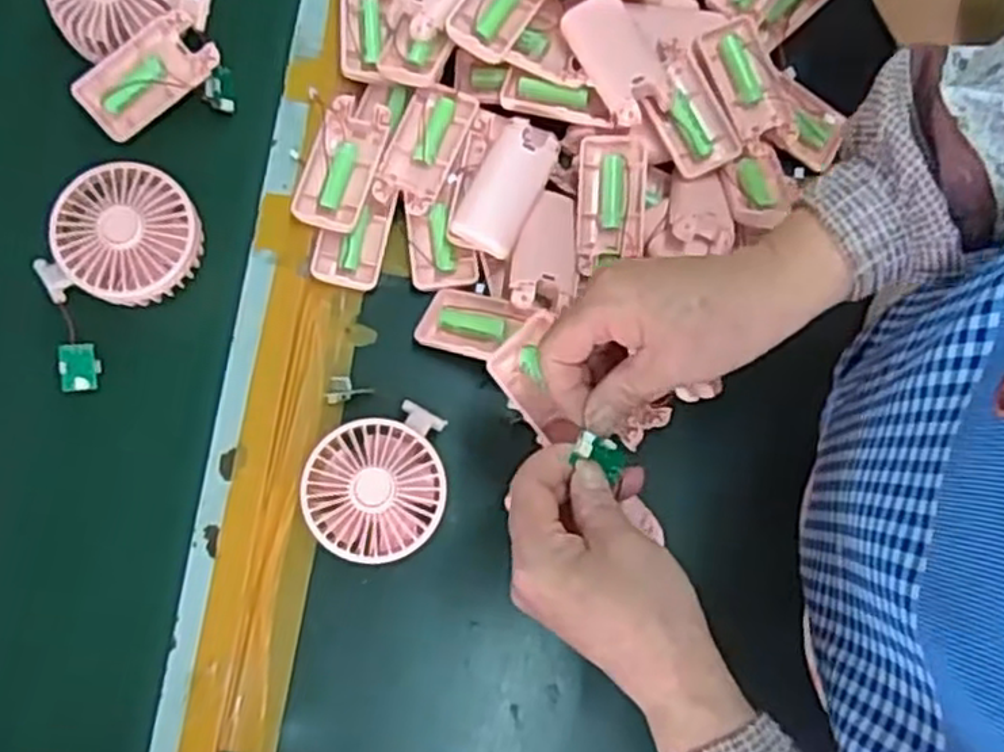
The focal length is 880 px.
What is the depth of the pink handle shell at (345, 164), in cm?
59.1
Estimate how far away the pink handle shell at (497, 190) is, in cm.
58.6
